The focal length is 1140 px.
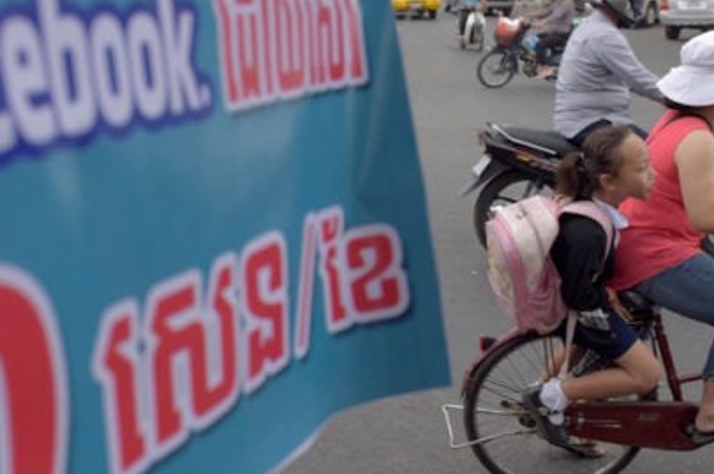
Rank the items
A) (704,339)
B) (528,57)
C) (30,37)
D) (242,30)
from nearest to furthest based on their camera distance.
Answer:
(30,37) → (242,30) → (704,339) → (528,57)

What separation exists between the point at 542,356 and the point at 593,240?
0.62 metres

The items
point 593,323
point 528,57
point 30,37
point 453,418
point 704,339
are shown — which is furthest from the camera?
point 528,57

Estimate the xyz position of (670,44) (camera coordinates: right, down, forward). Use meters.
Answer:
(7.26, -4.44, 27.14)

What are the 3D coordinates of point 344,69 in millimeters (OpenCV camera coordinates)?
(-21, -272, 1883)

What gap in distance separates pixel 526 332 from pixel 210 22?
238 cm

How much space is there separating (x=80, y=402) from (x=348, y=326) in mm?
680

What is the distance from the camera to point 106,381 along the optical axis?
1386 mm

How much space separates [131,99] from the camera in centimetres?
139

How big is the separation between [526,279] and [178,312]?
1.95m

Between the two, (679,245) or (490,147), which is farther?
(490,147)

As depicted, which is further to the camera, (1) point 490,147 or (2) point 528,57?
(2) point 528,57

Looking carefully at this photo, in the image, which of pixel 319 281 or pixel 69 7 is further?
pixel 319 281

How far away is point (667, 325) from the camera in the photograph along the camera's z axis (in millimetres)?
5645

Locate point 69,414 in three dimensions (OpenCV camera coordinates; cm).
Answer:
(-34, 21, 133)

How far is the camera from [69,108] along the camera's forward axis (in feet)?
4.22

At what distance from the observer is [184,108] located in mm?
1492

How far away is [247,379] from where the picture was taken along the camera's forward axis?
66.5 inches

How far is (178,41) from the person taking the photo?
1.47 metres

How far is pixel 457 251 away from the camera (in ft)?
23.0

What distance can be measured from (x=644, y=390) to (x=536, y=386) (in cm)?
34

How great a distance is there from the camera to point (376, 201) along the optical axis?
197 cm

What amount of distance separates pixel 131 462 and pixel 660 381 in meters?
2.62
